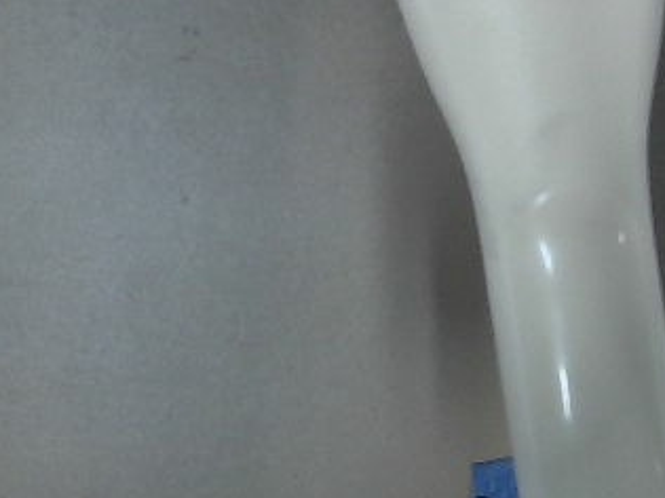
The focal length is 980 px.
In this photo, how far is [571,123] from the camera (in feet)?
0.411

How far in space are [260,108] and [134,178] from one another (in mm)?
28

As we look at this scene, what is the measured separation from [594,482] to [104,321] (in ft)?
0.362

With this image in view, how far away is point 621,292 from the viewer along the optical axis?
0.418 ft

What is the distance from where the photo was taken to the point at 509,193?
0.424 feet

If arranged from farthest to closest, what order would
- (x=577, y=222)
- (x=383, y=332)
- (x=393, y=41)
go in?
(x=383, y=332), (x=393, y=41), (x=577, y=222)

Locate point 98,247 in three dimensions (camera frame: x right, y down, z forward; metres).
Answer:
(-0.045, 0.000, 0.197)

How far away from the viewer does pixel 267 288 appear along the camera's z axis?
19.8 centimetres

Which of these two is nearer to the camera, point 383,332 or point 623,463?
point 623,463

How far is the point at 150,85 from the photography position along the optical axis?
0.606ft

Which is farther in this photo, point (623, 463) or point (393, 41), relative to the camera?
point (393, 41)

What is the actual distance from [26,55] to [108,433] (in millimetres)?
79

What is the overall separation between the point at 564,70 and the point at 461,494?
117mm

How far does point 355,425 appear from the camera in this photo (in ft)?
0.681

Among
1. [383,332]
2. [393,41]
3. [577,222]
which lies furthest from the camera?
[383,332]

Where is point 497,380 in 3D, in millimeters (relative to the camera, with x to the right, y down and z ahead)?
(34, 28, 202)

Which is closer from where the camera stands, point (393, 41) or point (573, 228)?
point (573, 228)

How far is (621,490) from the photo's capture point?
129 millimetres

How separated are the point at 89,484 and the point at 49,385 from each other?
2.5 centimetres

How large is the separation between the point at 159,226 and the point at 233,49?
0.124 ft

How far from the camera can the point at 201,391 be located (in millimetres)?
207

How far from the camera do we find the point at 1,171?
0.193 metres

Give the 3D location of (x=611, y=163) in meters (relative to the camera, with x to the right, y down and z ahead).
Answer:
(0.037, -0.011, 0.127)
